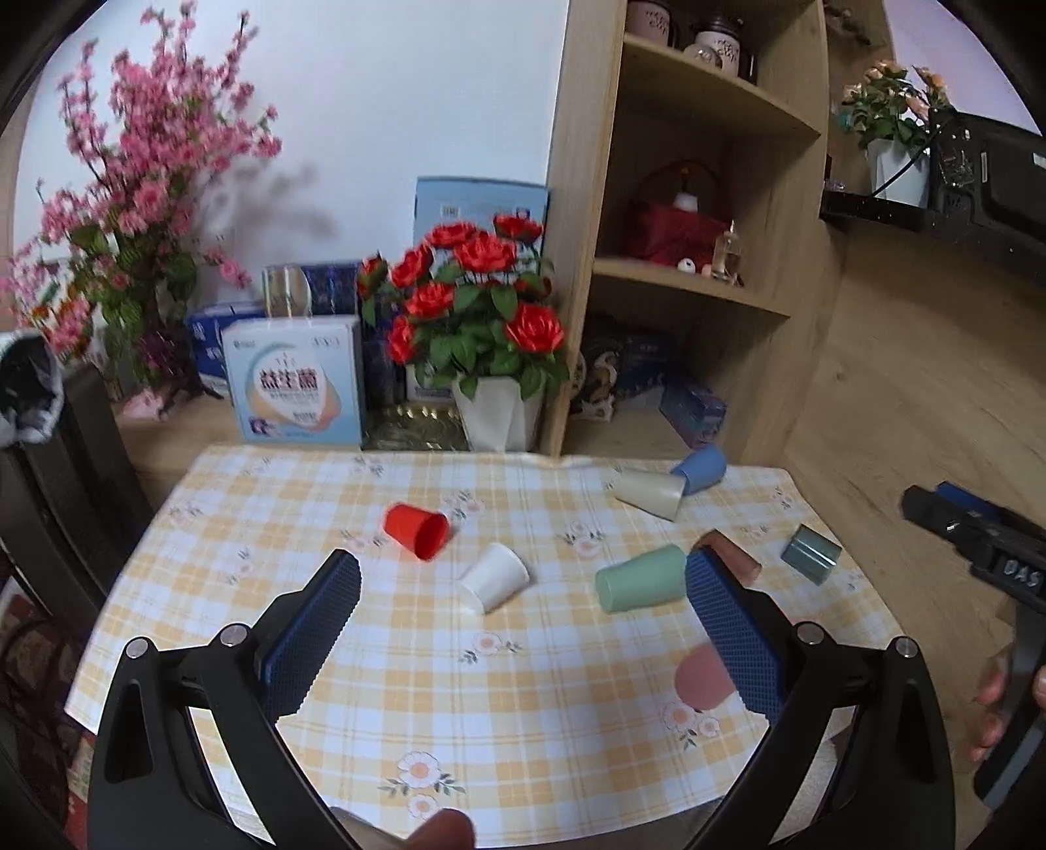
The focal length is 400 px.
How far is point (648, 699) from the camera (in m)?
0.34
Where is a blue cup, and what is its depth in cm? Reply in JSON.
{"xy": [703, 470], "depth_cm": 65.1}
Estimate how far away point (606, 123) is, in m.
0.42
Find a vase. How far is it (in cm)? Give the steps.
Pixel: (499, 420)
Opposite edges: (461, 414), (538, 414)
Apparent size = 538 - 461 = 77 px
Actual size: about 13.0 cm
Depth = focal length * actual size / apparent size = 400 * 13.0 / 77 = 67.5 cm
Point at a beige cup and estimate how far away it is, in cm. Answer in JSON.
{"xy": [655, 494], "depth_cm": 58.4}
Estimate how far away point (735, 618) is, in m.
0.08
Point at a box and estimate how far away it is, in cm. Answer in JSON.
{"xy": [295, 373], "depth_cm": 64.0}
